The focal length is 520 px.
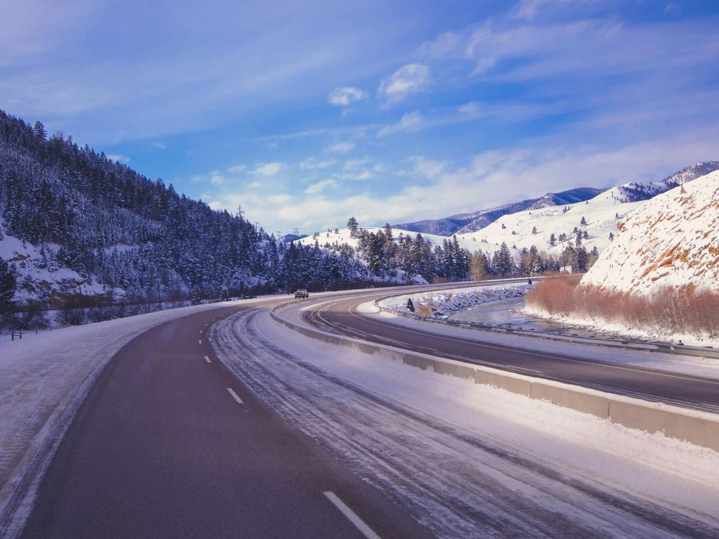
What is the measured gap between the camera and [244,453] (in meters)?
7.43

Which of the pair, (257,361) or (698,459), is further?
(257,361)

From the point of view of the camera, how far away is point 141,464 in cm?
710

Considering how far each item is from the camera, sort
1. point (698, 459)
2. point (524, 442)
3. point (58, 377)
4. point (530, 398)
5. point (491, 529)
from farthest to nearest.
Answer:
point (58, 377) > point (530, 398) > point (524, 442) > point (698, 459) > point (491, 529)

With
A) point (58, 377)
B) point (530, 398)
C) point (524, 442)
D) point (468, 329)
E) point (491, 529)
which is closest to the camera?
point (491, 529)

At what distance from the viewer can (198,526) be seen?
16.6 feet

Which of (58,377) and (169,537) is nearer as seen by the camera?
(169,537)

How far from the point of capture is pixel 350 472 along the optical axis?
6.52m

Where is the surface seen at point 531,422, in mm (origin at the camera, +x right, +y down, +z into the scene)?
(2927, 2599, 8681)

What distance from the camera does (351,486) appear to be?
19.7 feet

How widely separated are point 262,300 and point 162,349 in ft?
170

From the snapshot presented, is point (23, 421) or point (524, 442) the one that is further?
point (23, 421)

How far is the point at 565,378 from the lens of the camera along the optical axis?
42.9 feet

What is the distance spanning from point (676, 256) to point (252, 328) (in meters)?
28.6

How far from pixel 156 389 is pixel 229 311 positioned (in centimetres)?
4085

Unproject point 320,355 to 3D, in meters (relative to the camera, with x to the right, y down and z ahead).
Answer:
(-1.41, 3.19, 19.26)

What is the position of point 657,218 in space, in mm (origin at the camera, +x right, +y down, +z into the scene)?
(24625, -4228, 41808)

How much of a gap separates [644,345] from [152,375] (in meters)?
16.4

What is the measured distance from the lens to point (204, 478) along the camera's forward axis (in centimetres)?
642

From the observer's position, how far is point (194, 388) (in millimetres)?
13021

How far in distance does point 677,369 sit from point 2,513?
603 inches

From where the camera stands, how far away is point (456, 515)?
5134 millimetres

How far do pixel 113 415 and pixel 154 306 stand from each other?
2876 inches
